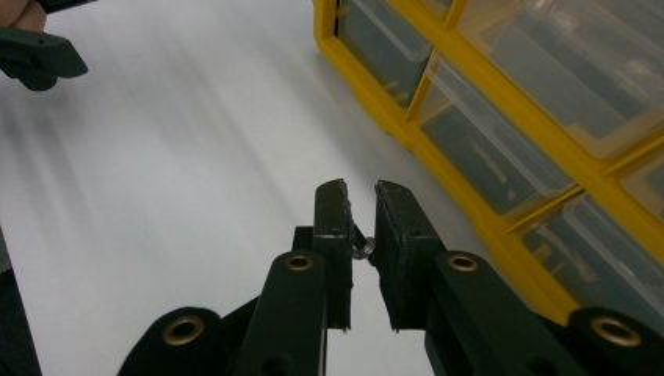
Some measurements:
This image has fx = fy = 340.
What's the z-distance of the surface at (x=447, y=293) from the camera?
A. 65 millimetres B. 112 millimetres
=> A
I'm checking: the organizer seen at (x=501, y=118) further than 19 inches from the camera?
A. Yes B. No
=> B
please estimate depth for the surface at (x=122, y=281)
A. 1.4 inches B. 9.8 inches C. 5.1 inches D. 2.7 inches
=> B
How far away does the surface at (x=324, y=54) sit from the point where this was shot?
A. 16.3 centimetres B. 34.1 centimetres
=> B
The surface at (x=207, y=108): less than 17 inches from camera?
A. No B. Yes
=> B
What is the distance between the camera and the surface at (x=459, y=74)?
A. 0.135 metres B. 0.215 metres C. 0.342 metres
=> B
